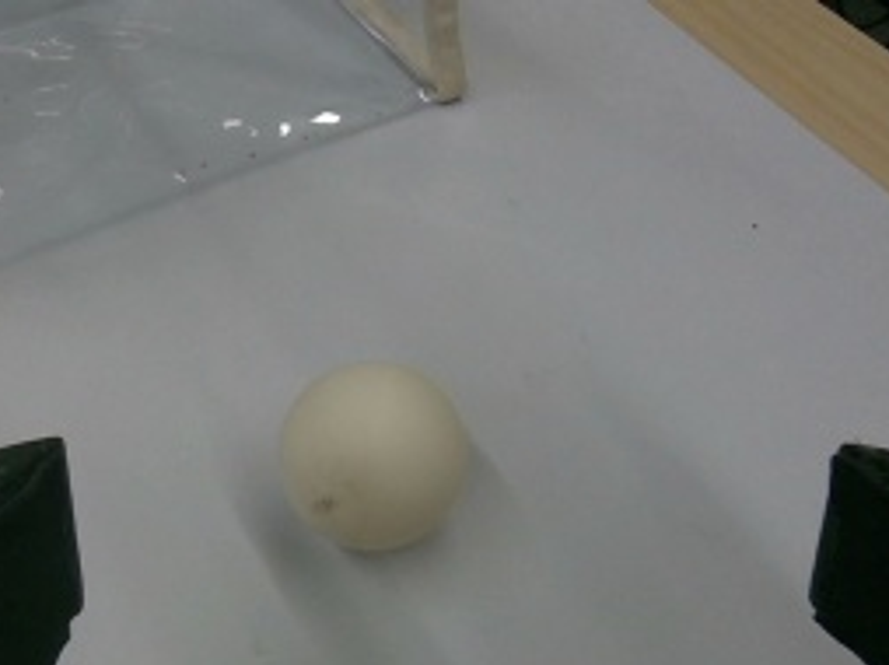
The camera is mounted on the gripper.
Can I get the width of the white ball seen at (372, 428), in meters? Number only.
0.037
